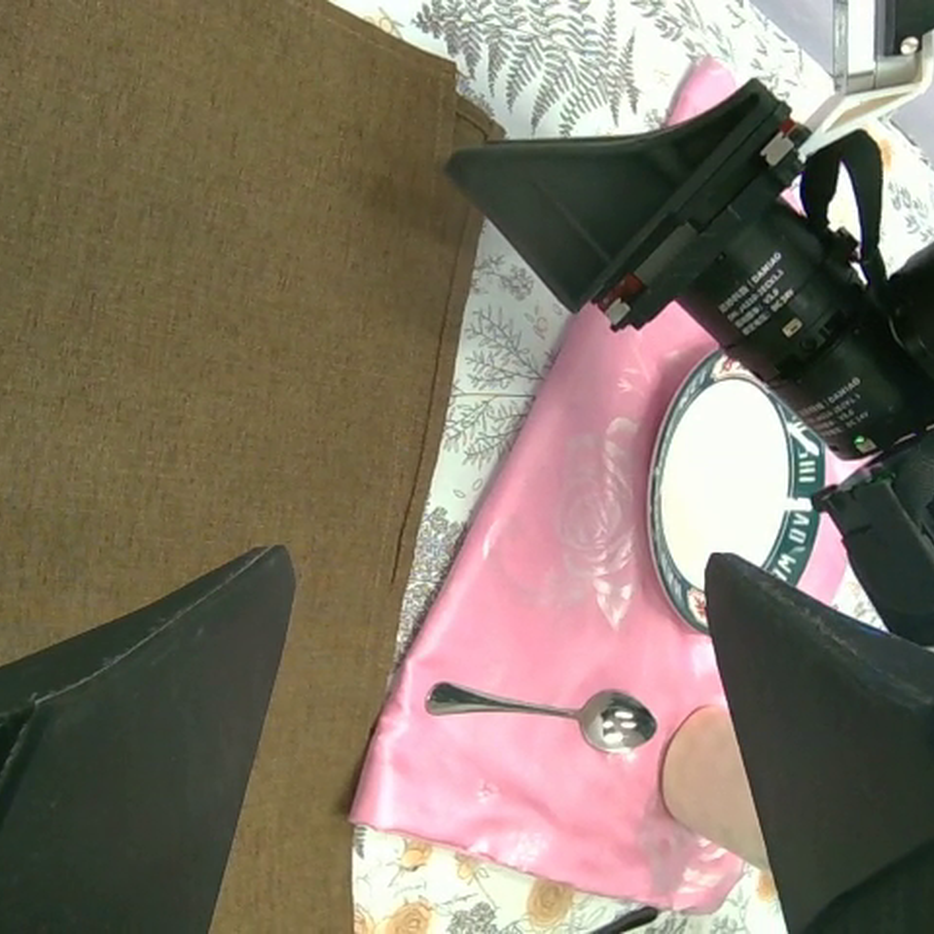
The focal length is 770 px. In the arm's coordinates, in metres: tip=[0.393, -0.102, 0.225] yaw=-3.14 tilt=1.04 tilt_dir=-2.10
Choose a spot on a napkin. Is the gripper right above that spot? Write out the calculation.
Napkin: pixel (549, 613)
Where the gripper would land: (170, 502)
Offset right in the image ≈ 0.205 m
Offset up in the image ≈ -0.071 m
Image right, in the arm's axes = (cos(yaw), sin(yaw)) = (cos(-3.14), sin(-3.14)) = (-1.000, -0.002)
Image up, in the arm's axes = (-sin(yaw), cos(yaw)) = (0.002, -1.000)
Move = offset right × image right + offset up × image up = 0.205 × (-1.000, -0.002) + (-0.071) × (0.002, -1.000) = (-0.205, 0.071) m
Goal = tip + move = (0.393, -0.102) + (-0.205, 0.071) = (0.188, -0.031) m
Distance to move = √((-0.205)² + 0.071²) = 0.217 m
Lined up (within 0.02 m)? 0.217 ≥ 0.02, so no
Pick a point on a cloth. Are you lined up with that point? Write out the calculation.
Cloth: pixel (187, 244)
Where the gripper would land: (170, 502)
Offset right in the image ≈ 0.006 m
Offset up in the image ≈ 0.102 m
Image right, in the arm's axes = (cos(yaw), sin(yaw)) = (cos(-3.14), sin(-3.14)) = (-1.000, -0.002)
Image up, in the arm's axes = (-sin(yaw), cos(yaw)) = (0.002, -1.000)
Move = offset right × image right + offset up × image up = 0.006 × (-1.000, -0.002) + 0.102 × (0.002, -1.000) = (-0.006, -0.102) m
Goal = tip + move = (0.393, -0.102) + (-0.006, -0.102) = (0.387, -0.204) m
Distance to move = √((-0.006)² + (-0.102)²) = 0.102 m
Lined up (within 0.02 m)? 0.102 ≥ 0.02, so no
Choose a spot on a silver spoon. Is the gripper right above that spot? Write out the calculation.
Silver spoon: pixel (615, 724)
Where the gripper would land: (170, 502)
Offset right in the image ≈ 0.257 m
Offset up in the image ≈ -0.146 m
Image right, in the arm's axes = (cos(yaw), sin(yaw)) = (cos(-3.14), sin(-3.14)) = (-1.000, -0.002)
Image up, in the arm's axes = (-sin(yaw), cos(yaw)) = (0.002, -1.000)
Move = offset right × image right + offset up × image up = 0.257 × (-1.000, -0.002) + (-0.146) × (0.002, -1.000) = (-0.257, 0.145) m
Goal = tip + move = (0.393, -0.102) + (-0.257, 0.145) = (0.136, 0.043) m
Distance to move = √((-0.257)² + 0.145²) = 0.295 m
Lined up (within 0.02 m)? 0.295 ≥ 0.02, so no
